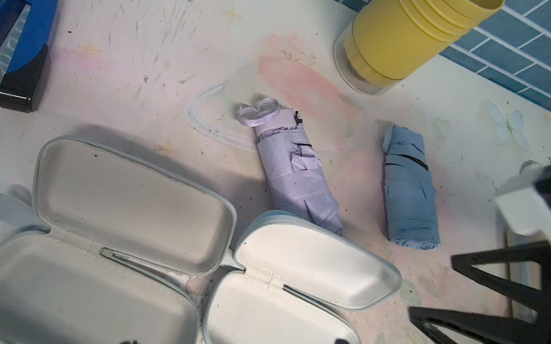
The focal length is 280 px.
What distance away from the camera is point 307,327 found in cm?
29.5

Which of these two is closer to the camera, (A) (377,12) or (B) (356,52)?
(A) (377,12)

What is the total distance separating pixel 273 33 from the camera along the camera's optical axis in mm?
421

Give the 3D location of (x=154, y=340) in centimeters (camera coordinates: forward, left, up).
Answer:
(22.7, 10.9, -14.1)

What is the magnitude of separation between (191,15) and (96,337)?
362mm

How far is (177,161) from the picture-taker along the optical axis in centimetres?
29.4

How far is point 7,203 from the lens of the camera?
0.692 ft

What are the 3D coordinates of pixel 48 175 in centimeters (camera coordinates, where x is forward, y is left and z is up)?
(21.1, 19.6, -0.3)

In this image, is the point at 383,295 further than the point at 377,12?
No

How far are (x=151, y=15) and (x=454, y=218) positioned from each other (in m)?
0.512

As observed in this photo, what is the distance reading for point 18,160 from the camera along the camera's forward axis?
225 millimetres

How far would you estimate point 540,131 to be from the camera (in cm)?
67.7

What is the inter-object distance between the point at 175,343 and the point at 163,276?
0.056 metres

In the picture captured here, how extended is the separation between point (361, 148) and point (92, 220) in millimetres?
356

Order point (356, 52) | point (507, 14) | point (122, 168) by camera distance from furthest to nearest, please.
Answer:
point (507, 14) > point (356, 52) > point (122, 168)

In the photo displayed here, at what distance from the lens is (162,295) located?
0.245 m

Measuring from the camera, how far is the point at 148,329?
228 millimetres

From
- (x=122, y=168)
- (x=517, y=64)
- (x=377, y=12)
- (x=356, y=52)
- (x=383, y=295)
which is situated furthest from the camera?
(x=517, y=64)

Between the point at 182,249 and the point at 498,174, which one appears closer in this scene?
the point at 182,249

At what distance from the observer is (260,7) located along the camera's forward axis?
426 mm

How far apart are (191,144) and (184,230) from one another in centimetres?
10.1

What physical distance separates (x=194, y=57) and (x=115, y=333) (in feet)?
0.976

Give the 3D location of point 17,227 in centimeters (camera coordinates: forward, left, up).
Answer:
(20.9, 22.7, -4.5)
